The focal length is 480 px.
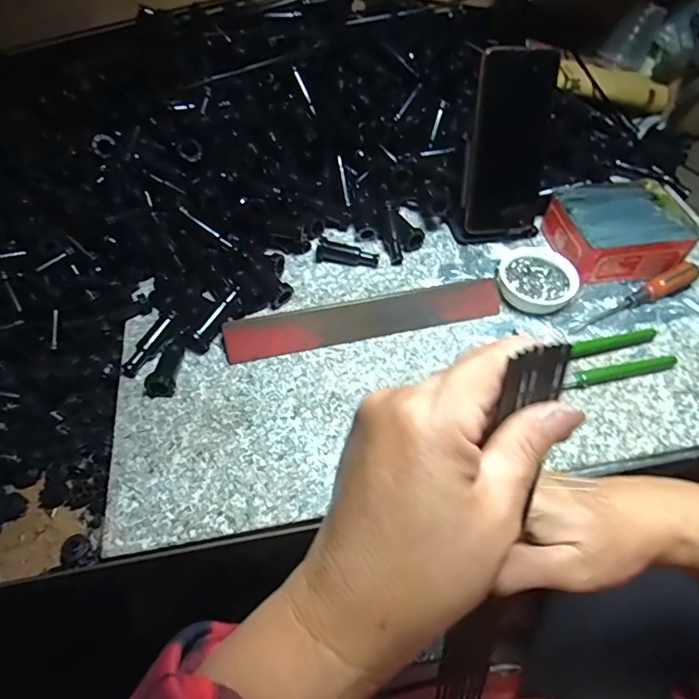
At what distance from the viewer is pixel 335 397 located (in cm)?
41.7

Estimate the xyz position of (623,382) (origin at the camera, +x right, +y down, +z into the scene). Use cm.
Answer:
(24.1, 2.9, 42.6)

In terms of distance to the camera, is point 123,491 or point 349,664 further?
point 123,491

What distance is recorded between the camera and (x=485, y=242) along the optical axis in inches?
20.98

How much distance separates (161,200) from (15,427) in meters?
0.251

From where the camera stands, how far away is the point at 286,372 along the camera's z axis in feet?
1.418

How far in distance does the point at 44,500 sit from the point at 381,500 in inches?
13.73

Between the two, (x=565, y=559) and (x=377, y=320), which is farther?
(x=377, y=320)

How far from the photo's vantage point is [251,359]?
0.438 m

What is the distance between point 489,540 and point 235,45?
61.1 centimetres

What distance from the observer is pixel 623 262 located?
481 mm

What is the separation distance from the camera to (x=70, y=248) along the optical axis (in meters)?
0.467

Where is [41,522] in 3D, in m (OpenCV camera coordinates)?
(-0.241, 0.135, 0.378)

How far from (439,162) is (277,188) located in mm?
188

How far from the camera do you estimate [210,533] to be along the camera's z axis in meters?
0.347

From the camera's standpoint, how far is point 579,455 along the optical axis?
0.387 metres

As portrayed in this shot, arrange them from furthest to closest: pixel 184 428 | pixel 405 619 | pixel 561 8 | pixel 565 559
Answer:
pixel 561 8, pixel 184 428, pixel 565 559, pixel 405 619

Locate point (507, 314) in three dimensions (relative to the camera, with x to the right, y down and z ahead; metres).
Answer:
(0.155, -0.034, 0.475)

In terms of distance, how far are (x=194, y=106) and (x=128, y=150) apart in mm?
88

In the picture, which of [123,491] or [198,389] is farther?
[198,389]

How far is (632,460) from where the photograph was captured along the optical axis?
388 mm

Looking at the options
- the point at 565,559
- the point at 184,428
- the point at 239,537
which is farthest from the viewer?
the point at 184,428

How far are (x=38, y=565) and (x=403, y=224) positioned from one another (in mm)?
450
